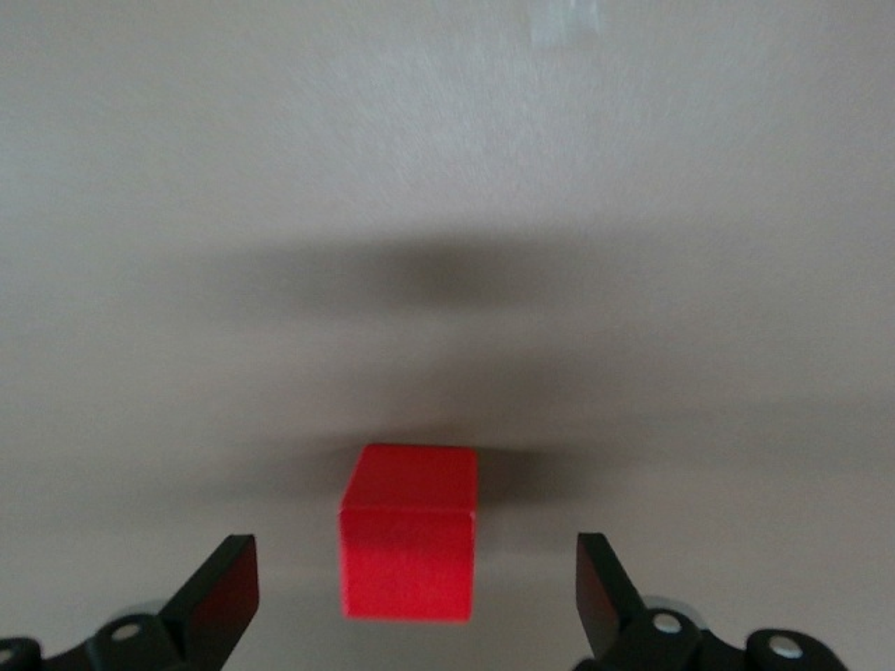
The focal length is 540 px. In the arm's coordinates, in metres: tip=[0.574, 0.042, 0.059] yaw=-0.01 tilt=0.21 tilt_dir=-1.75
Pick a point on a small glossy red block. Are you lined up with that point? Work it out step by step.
Small glossy red block: at (409, 503)
Spot straight below the gripper: (434, 435)
Gap right in the image ≈ -0.007 m
Gap up in the image ≈ -0.005 m
Image right, in the arm's axes = (cos(yaw), sin(yaw)) = (cos(-0.01), sin(-0.01)) = (1.000, -0.010)
Image up, in the arm's axes = (-sin(yaw), cos(yaw)) = (0.010, 1.000)
Move = gap right × image right + gap up × image up = -0.007 × (1.000, -0.010) + (-0.005) × (0.010, 1.000) = (-0.007, -0.005) m
Target = tip + move = (0.574, 0.042) + (-0.007, -0.005) = (0.567, 0.037) m
Distance to move = √((-0.007)² + (-0.005)²) = 0.009 m
Lined up (within 0.02 m)? 0.009 < 0.02, so yes
